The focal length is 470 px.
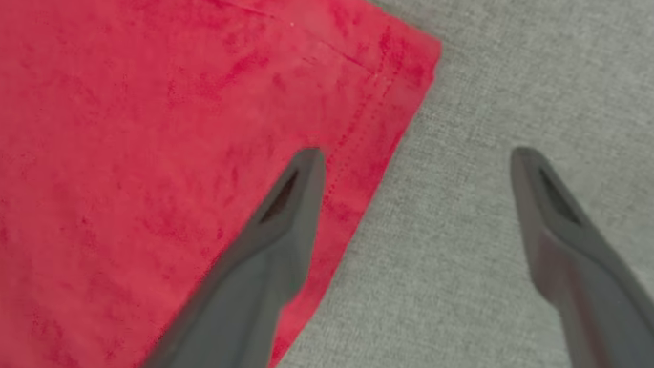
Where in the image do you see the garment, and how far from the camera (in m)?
(40, 82), 0.152 m

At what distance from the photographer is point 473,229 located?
16.0 centimetres

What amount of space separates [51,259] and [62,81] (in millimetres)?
59

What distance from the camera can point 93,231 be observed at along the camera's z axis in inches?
6.51

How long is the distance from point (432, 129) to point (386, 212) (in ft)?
0.107

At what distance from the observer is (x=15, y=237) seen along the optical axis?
16.8 centimetres

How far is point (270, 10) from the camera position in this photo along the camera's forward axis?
0.458 feet

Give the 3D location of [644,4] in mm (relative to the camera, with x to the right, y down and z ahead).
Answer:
(107, -61, 137)

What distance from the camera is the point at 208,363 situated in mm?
68

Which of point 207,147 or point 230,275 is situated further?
point 207,147

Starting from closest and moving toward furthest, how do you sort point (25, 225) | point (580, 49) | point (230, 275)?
point (230, 275) < point (580, 49) < point (25, 225)

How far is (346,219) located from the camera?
0.523ft

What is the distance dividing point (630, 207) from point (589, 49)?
0.061m

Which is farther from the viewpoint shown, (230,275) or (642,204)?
(642,204)

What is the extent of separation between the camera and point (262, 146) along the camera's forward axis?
6.03 inches

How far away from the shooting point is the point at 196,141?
0.505 feet

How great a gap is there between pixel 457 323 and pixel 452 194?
5.0cm

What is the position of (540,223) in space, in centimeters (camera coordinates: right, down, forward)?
(3.8, 0.7, 8.0)
